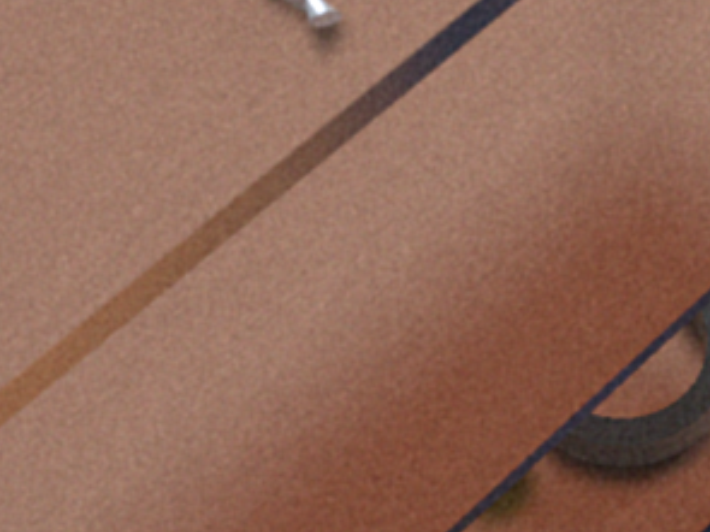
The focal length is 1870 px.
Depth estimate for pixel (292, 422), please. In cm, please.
59.6 cm.

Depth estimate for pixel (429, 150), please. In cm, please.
63.6 cm.

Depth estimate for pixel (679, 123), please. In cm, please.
62.8 cm.

